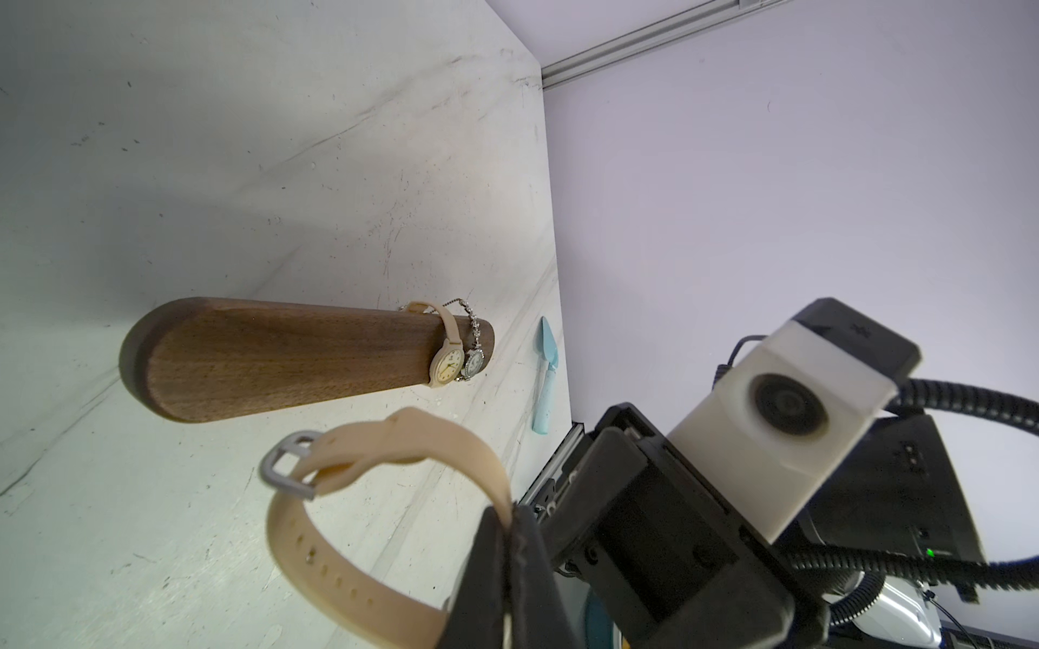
**If someone slid the silver watch at (474, 355) over to the beige watch at (398, 623), would it travel up or down in the frame?**
down

**Taking the silver watch at (474, 355) as the fixed target, in which direction, right or left, must the wooden stand at (214, 357) travel within the frame?**
right

**Do you think the wooden stand at (214, 357) is narrow enough for the gripper fingers if they open to 2.7cm?**
no

**If the gripper picked up the wooden stand at (214, 357), would it bring it closer to the camera or farther from the camera to place it at the beige watch at (398, 623)?**
closer

**Which way, left or right, should the wooden stand at (214, 357) be dragged across the image to reach the beige watch at (398, 623)?**
right

